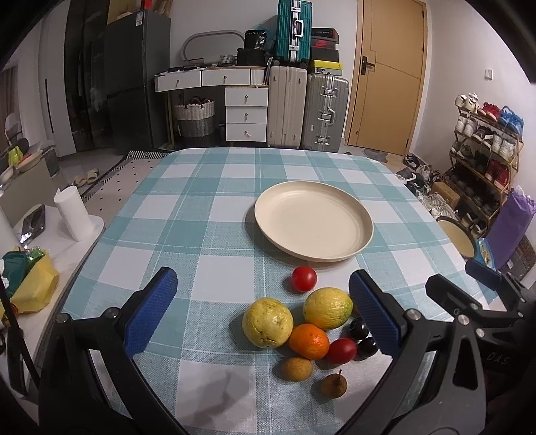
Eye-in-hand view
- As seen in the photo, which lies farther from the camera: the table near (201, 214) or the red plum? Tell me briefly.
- Looks like the table.
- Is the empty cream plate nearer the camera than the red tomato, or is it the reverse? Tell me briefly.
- That's the red tomato.
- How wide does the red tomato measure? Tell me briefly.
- It's about 3.5 cm across.
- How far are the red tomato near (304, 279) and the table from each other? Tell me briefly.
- Approximately 22.8 cm.
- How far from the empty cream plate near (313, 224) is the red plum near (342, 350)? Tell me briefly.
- 23.4 cm or so.
